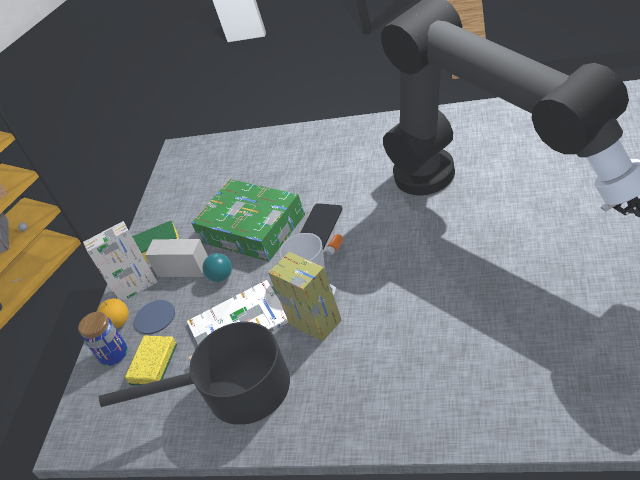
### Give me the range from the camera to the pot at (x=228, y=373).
It's about 153 cm away.

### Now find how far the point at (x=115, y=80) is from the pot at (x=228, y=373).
roughly 268 cm

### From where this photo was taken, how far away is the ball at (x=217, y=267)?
The depth is 168 cm.

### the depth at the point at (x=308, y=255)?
Estimated at 167 cm.

